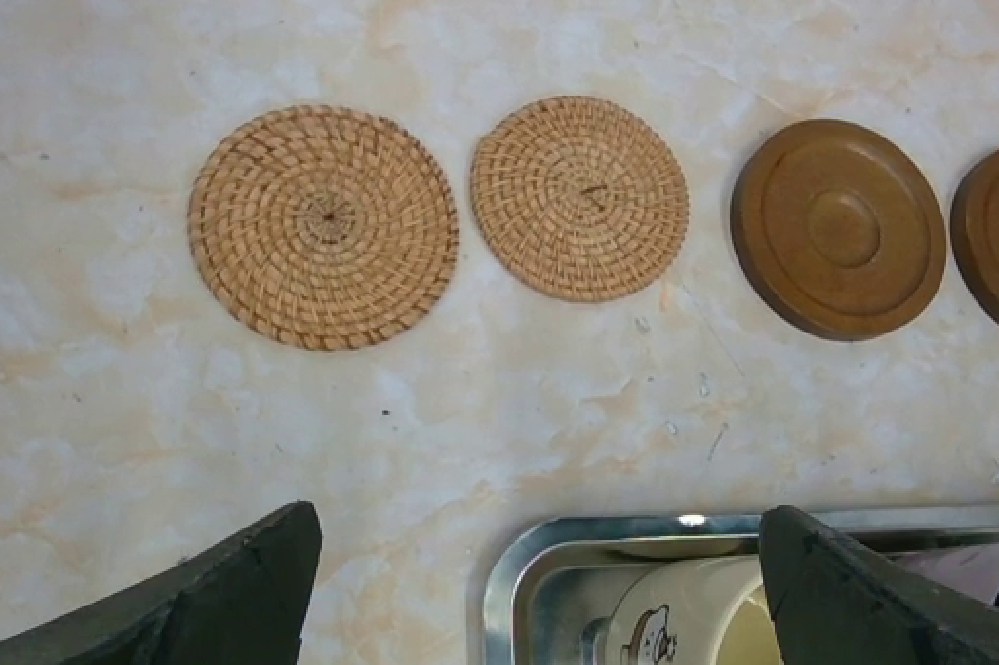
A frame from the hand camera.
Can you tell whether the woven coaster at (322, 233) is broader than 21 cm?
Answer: no
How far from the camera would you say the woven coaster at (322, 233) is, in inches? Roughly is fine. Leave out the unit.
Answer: 12
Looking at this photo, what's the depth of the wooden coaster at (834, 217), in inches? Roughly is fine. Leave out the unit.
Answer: 14
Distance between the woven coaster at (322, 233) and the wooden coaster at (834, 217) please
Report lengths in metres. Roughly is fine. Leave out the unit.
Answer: 0.24
